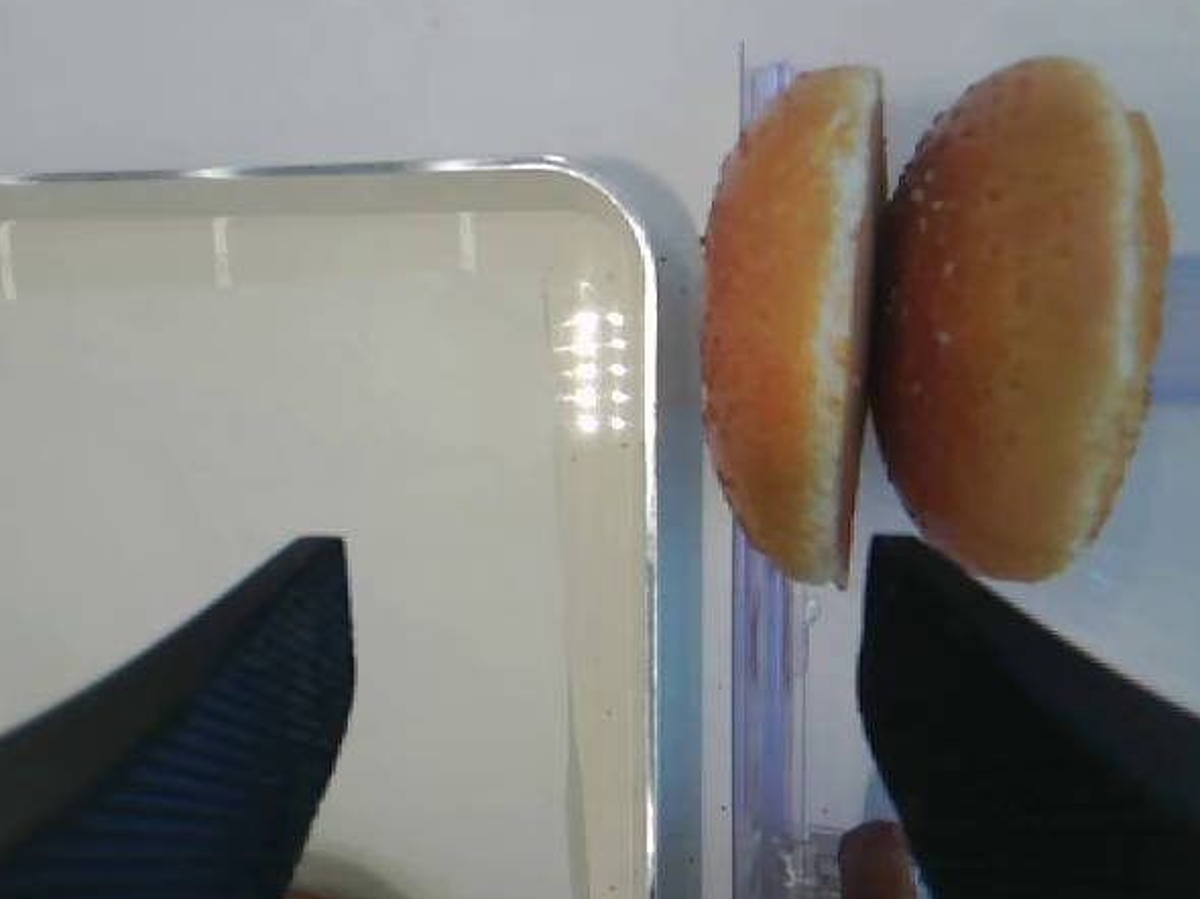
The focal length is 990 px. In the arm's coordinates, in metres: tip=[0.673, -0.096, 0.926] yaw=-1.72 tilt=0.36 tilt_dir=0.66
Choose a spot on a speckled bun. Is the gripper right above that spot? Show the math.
Speckled bun: pixel (802, 184)
Where the gripper would land: (743, 429)
Error right in the image ~ 0.020 m
Error up in the image ~ 0.054 m
Image right, in the arm's axes = (cos(yaw), sin(yaw)) = (cos(-1.72), sin(-1.72)) = (-0.149, -0.989)
Image up, in the arm's axes = (-sin(yaw), cos(yaw)) = (0.989, -0.149)
Move = error right * image right + error up * image up = 0.020 * (-0.149, -0.989) + 0.054 * (0.989, -0.149) = (0.050, -0.028) m
Target = tip + move = (0.673, -0.096) + (0.050, -0.028) = (0.723, -0.124) m
Length of the move = sqrt(0.050**2 + (-0.028)**2) = 0.057 m
Lined up (within 0.02 m)? 0.057 >= 0.02, so no
